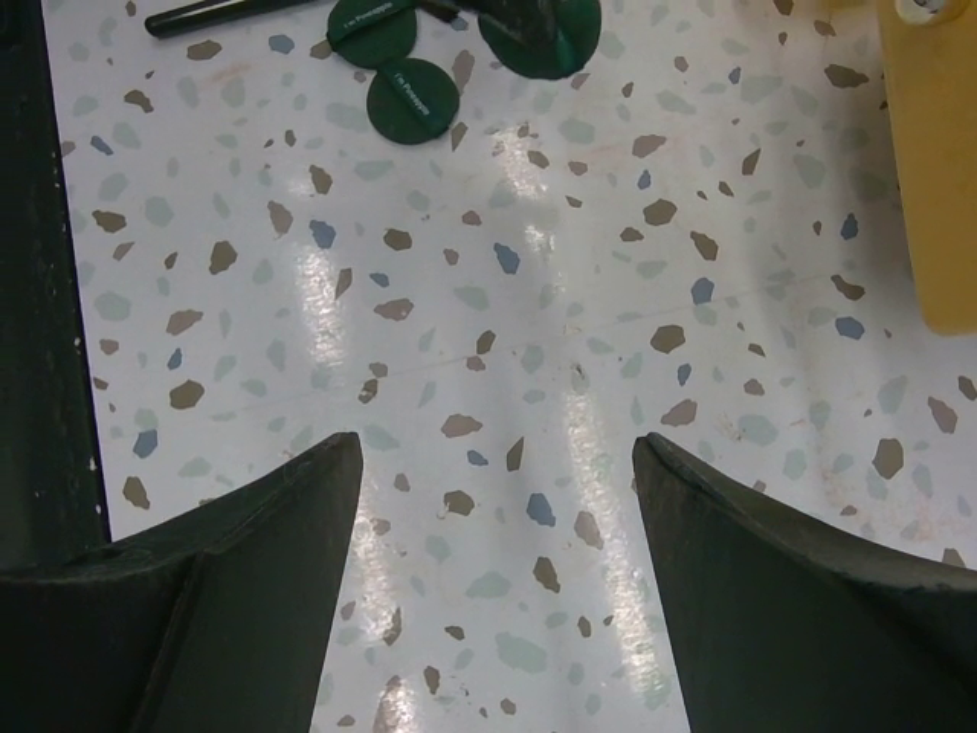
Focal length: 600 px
Operator: Quick sanity check: is the dark green disc at pixel (412, 98) closer than 56 centimeters to the end effector tips? (yes/no)
Robot: Yes
